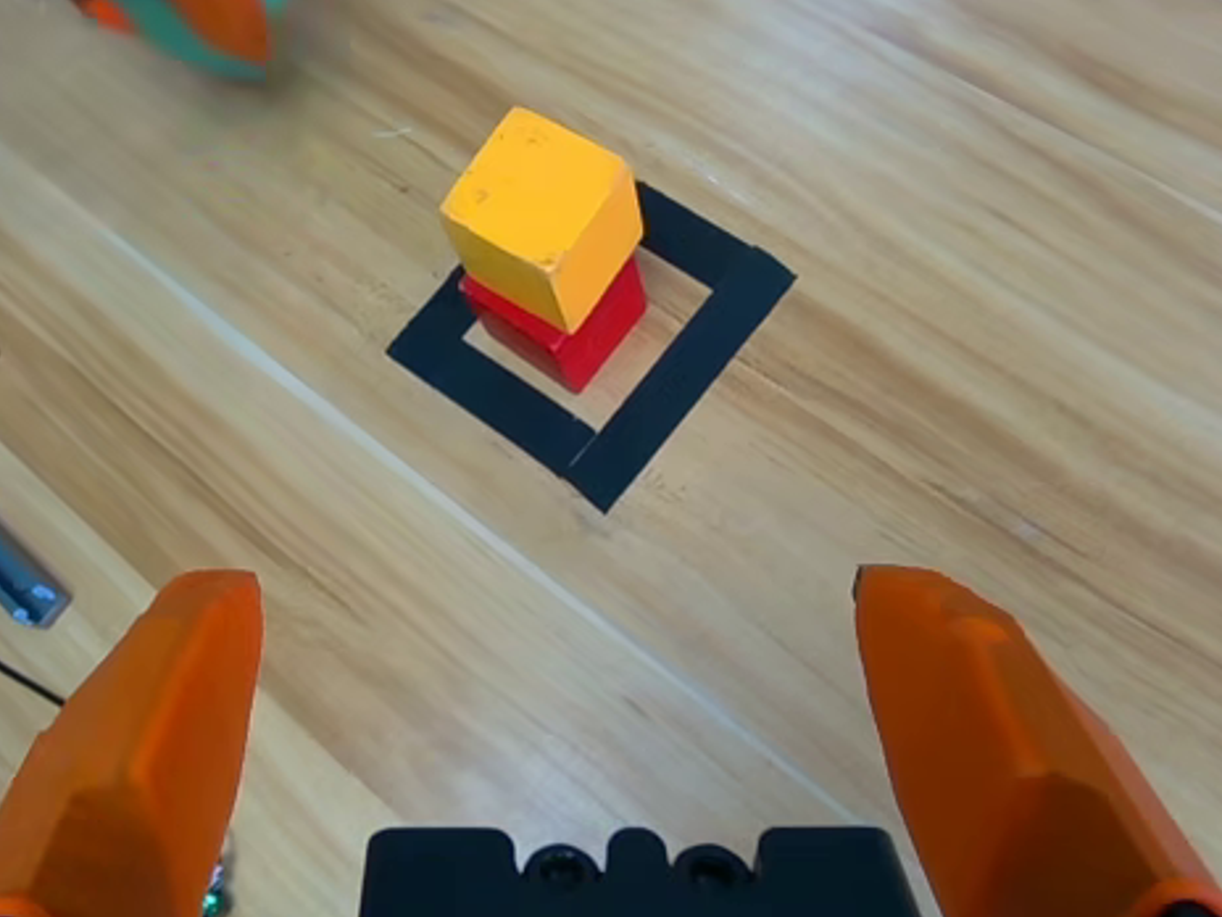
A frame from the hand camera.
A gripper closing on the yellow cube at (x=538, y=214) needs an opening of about 5.2 cm.
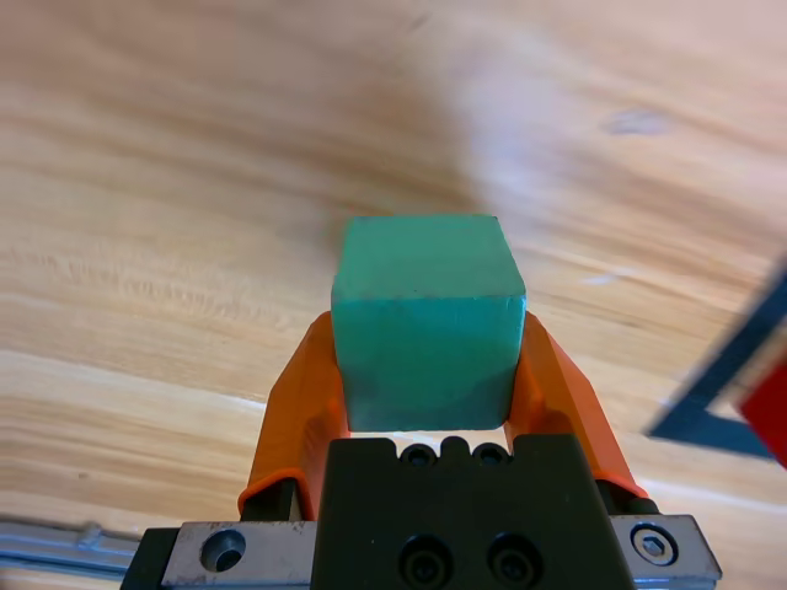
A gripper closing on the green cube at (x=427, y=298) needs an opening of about 4.0 cm.
